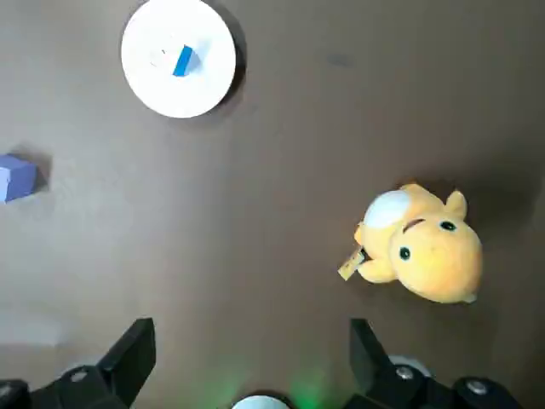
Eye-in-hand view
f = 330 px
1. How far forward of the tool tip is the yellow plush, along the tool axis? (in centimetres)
24.7 cm
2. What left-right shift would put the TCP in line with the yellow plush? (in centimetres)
right by 18.4 cm
